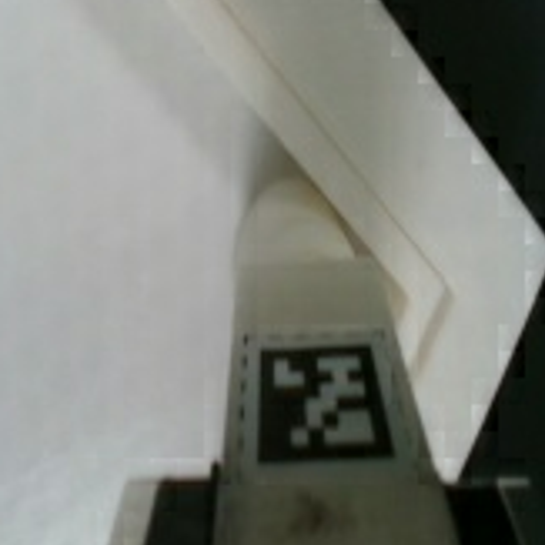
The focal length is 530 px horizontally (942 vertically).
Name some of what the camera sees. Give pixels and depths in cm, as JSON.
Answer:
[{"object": "leg", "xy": [292, 222], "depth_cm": 13.3}]

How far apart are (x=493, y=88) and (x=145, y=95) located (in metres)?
0.097

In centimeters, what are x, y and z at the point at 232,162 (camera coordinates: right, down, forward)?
(-1.1, -1.7, 14.2)

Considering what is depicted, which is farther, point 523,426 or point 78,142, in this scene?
point 523,426

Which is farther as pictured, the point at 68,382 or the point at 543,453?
the point at 543,453

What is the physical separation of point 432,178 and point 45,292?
101 millimetres

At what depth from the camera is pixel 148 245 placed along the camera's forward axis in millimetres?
143

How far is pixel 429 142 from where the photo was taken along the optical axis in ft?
0.395

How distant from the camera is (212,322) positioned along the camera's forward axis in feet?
0.491

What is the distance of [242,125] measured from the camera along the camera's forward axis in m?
0.140

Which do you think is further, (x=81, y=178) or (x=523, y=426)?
(x=523, y=426)

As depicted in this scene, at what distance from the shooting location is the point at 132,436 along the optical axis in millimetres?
153

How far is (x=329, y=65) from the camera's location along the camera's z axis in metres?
0.114

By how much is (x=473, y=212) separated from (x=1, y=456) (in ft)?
0.425

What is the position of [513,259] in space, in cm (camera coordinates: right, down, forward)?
(6.0, -0.2, 12.9)

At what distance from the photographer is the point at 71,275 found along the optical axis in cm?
14.2

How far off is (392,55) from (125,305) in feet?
0.262

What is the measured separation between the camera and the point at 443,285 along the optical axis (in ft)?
0.419
